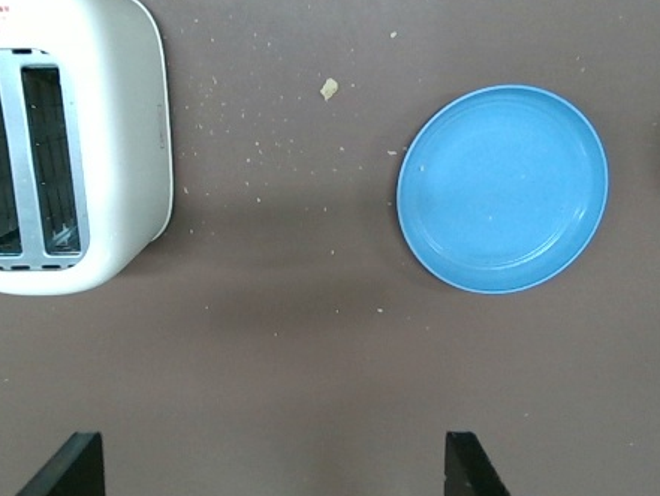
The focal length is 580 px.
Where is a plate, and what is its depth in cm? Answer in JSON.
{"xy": [503, 182], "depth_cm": 55.7}
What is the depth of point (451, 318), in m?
0.598
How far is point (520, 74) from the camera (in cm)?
53.6
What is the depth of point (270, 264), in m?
0.580
